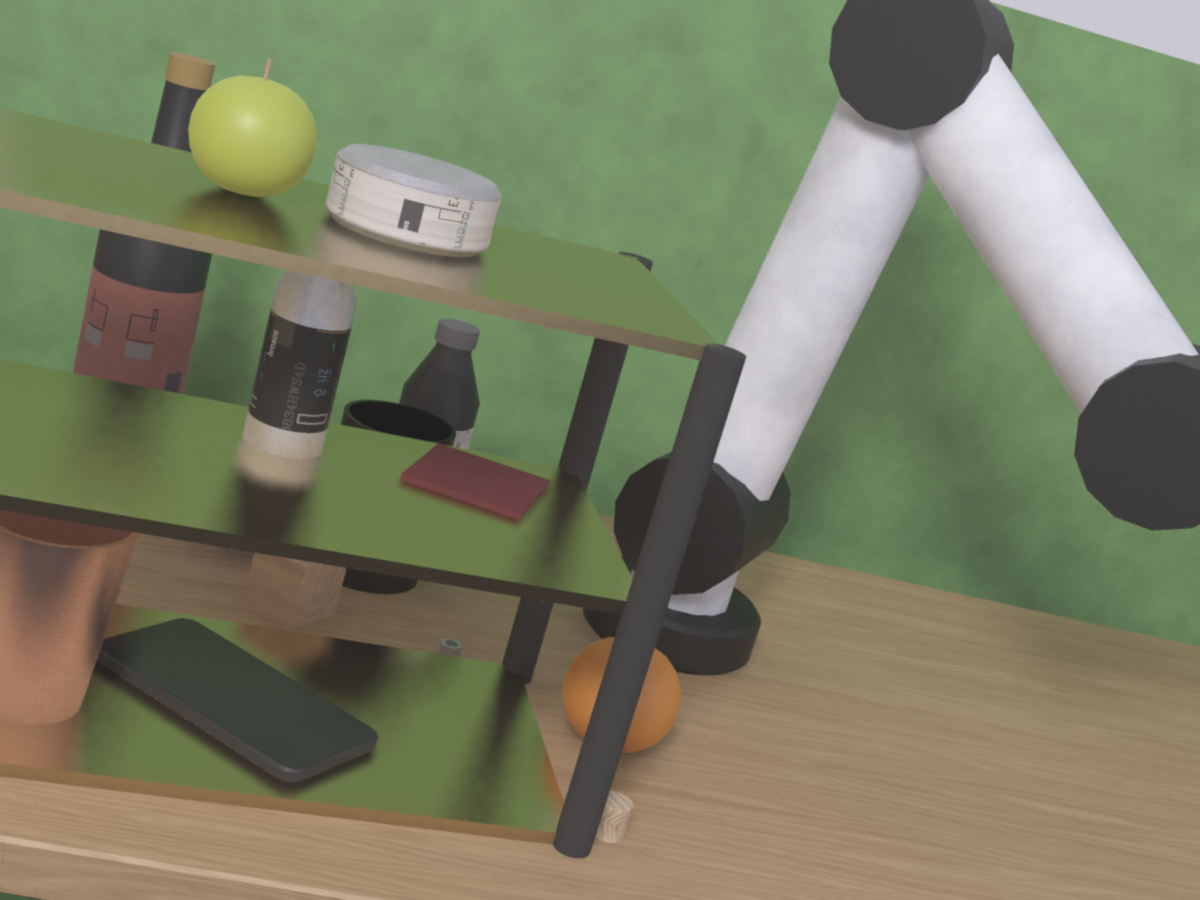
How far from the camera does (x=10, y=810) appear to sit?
73.8 centimetres

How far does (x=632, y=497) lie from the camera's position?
1.080 meters

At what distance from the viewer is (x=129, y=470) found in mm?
780

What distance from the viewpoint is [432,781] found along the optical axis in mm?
851

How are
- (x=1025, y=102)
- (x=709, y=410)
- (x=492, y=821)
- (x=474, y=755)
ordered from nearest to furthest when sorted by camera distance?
(x=709, y=410) → (x=492, y=821) → (x=474, y=755) → (x=1025, y=102)

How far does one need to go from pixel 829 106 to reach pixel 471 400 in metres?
0.466

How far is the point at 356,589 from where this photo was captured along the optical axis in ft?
3.513

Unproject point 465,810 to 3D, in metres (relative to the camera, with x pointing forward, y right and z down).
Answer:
(0.832, -0.070, 0.188)

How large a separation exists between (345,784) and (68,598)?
0.170m

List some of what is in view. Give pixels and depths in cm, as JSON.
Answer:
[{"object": "cylinder", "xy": [614, 818], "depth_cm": 85.0}, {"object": "bottle", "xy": [300, 365], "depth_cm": 84.0}]

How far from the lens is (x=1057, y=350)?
0.933 meters

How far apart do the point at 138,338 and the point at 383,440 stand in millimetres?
247

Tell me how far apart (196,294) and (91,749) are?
395mm

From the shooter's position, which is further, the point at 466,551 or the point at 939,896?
the point at 939,896

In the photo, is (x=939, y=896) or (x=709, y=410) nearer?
(x=709, y=410)

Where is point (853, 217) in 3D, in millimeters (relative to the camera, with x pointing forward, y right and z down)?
(1005, 160, -147)

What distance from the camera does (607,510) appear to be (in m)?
1.478

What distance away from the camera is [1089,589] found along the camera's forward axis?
1.564m
